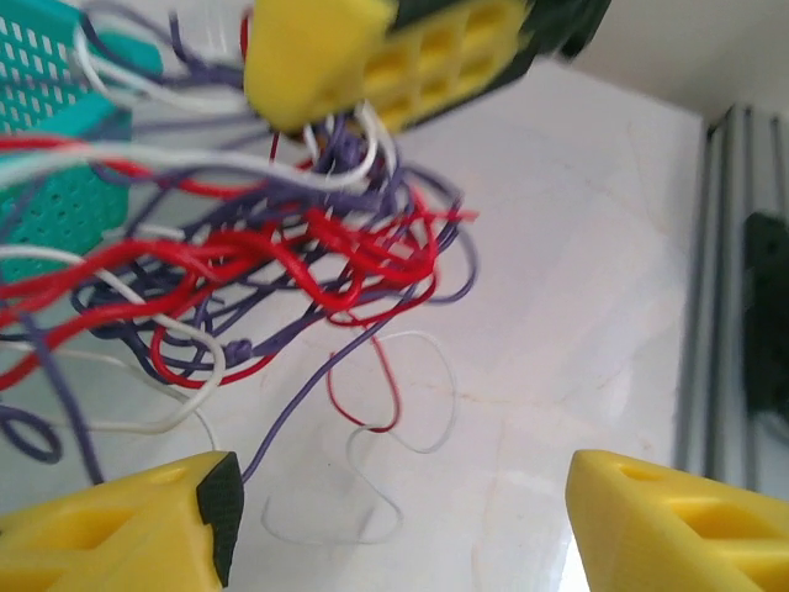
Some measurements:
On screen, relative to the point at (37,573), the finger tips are higher.
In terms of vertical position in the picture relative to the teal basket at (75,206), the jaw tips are further down.
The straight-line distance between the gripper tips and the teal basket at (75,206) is 24.4 centimetres.
